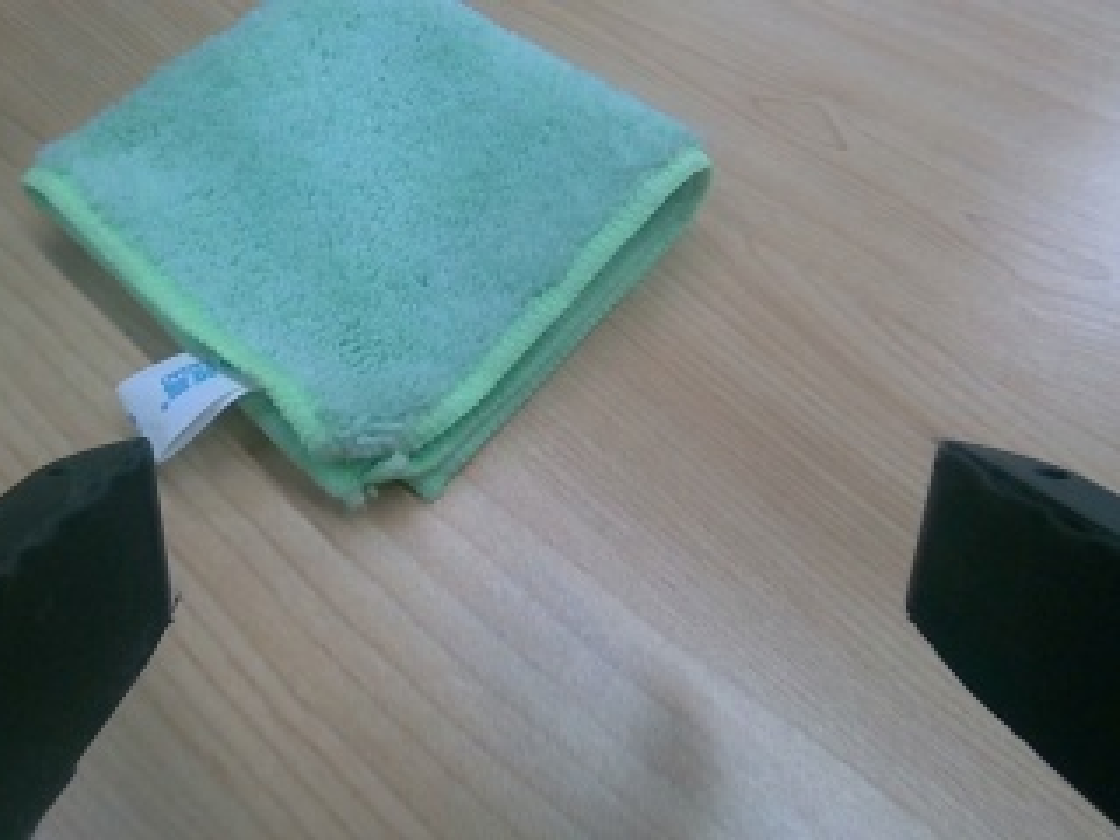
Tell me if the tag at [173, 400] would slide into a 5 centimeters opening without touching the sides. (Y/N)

Y.

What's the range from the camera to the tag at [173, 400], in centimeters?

Approx. 15.6 centimeters.

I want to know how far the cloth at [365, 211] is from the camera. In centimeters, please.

Approx. 18.3 centimeters.

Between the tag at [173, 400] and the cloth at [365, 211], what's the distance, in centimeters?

Approx. 6.4 centimeters.

